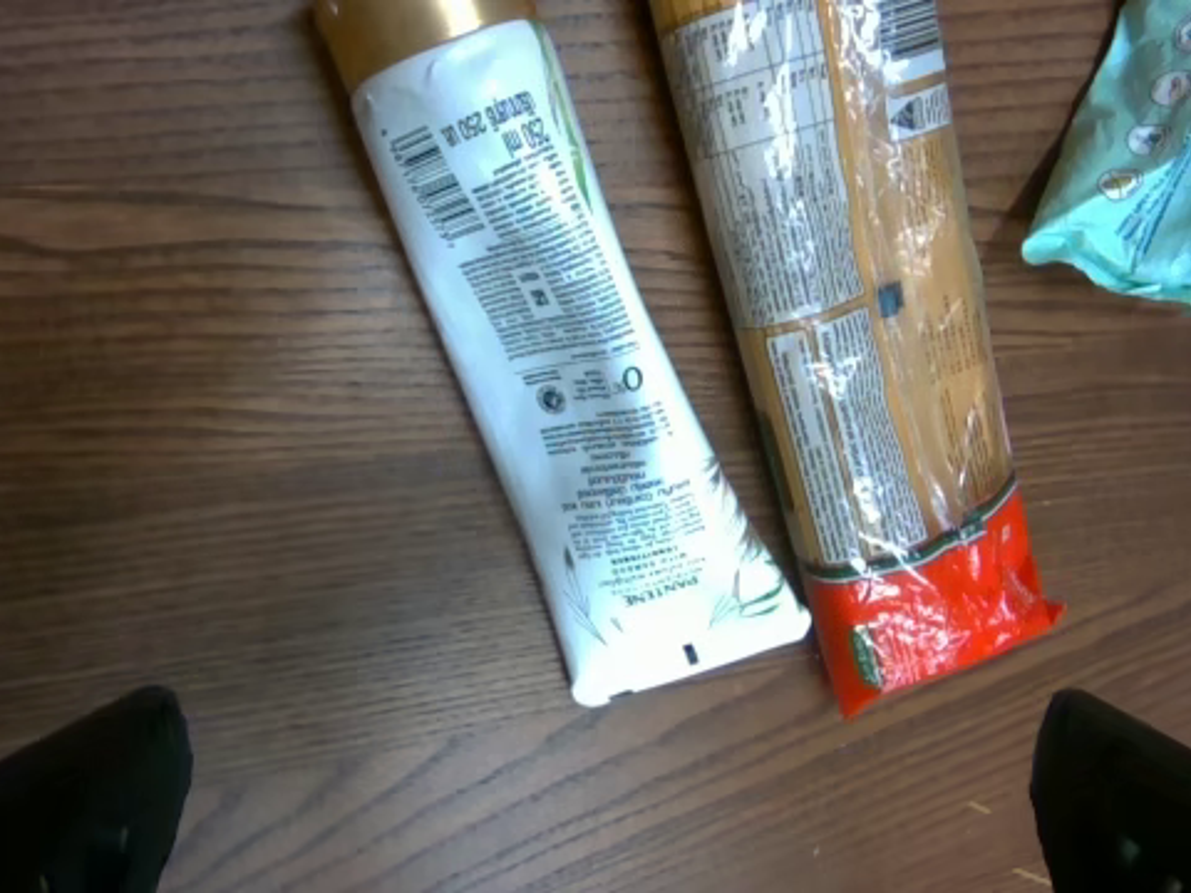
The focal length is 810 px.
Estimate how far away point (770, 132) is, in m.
0.207
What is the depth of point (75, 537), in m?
0.205
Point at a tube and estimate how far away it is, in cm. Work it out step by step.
Location: (671, 599)
Edge pixels: (453, 360), (637, 290)
Size in the image = √((637 − 453)² + (360 − 290)²) = 197 px
True size ≈ 5.2 cm
Depth = focal length × true size ÷ size in the image = 810 × 5.2 ÷ 197 = 21.4 cm
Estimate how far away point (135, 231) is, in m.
0.196
